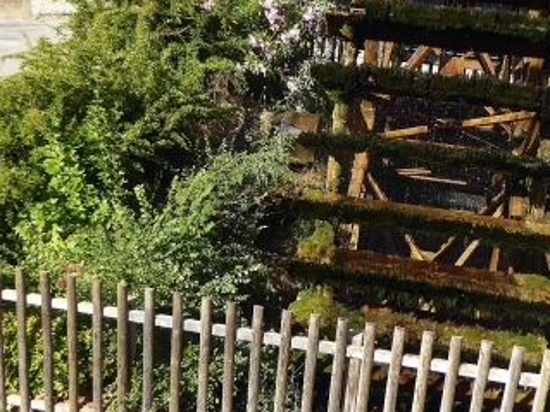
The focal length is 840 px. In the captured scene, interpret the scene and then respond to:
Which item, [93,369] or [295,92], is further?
[295,92]

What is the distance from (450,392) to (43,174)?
2.58 m

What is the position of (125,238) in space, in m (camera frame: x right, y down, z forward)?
(-0.81, 0.17, 4.57)

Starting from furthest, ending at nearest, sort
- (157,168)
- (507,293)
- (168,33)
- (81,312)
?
(168,33) > (157,168) > (507,293) > (81,312)

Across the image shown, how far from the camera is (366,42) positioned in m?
6.61

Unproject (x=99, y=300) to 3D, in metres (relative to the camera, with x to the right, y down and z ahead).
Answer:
(-0.84, 0.45, 4.07)

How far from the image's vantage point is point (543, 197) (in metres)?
5.56

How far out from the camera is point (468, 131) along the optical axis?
25.7 ft

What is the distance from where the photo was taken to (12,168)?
4.74m

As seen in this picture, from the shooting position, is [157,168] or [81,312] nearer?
[81,312]

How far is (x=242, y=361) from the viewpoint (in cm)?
438

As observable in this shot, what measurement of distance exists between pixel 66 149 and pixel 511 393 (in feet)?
9.14

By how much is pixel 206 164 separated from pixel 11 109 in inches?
59.4

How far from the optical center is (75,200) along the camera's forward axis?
478 centimetres

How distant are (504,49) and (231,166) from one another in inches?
80.5

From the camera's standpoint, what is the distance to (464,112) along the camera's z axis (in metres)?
8.25

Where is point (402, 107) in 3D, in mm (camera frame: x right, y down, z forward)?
(1195, -923, 7787)

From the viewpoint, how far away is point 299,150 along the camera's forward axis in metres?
7.20

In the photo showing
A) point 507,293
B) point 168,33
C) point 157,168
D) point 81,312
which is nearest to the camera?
point 81,312

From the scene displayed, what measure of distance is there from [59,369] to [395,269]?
2084 mm

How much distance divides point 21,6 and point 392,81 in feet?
28.3

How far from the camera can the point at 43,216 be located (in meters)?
4.79

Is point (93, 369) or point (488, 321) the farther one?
point (488, 321)
